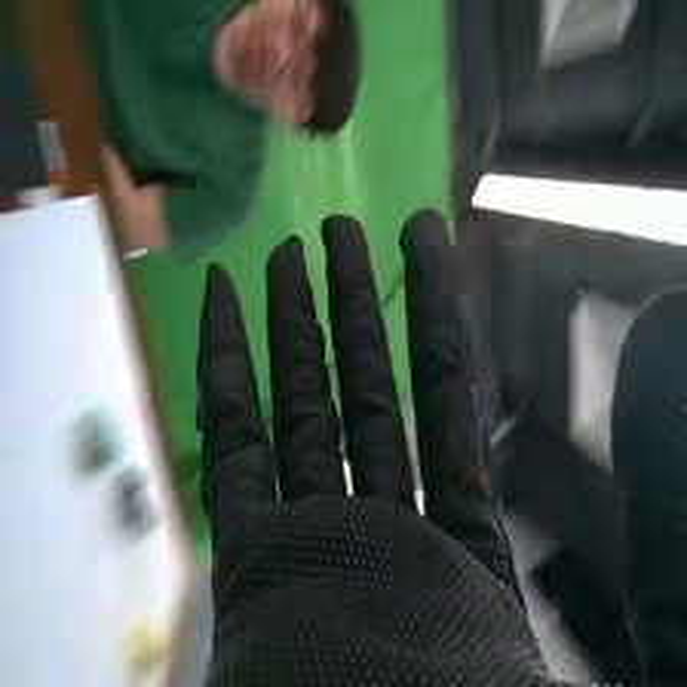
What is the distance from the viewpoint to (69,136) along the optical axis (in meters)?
0.335

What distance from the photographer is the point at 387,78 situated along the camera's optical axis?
1156 mm

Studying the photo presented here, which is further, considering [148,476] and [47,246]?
[148,476]

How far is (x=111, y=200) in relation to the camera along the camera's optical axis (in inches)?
16.33

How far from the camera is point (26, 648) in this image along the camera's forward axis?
0.667 feet

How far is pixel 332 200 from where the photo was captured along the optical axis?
1.172m

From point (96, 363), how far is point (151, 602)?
15.0 centimetres

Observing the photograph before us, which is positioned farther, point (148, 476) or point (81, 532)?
point (148, 476)

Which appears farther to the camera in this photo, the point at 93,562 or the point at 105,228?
the point at 105,228

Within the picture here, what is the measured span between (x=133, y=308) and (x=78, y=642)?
240 mm

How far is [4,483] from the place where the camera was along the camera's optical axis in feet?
0.670

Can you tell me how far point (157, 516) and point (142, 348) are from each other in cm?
12.1

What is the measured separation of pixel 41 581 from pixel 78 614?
3.7 centimetres

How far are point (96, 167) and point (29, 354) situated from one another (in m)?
0.196

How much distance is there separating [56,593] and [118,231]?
26.5 centimetres

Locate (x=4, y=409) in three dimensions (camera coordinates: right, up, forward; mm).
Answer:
(-211, -24, 212)

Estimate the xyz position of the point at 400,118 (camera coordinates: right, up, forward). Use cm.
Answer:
(18.3, 43.0, 118.5)

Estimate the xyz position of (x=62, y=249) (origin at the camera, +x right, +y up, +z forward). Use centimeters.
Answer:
(-24.4, 4.4, 29.5)

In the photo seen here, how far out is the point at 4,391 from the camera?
214 mm

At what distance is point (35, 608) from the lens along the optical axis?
8.40 inches

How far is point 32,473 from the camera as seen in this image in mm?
226
